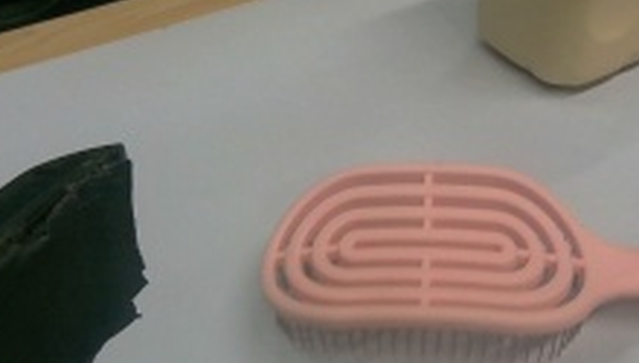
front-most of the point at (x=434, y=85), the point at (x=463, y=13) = the point at (x=434, y=85)
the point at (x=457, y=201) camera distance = 9 inches
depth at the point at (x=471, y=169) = 9 inches
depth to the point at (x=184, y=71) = 15 inches
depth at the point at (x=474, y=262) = 8 inches
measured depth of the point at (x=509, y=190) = 9 inches
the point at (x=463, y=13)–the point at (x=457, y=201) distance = 8 inches
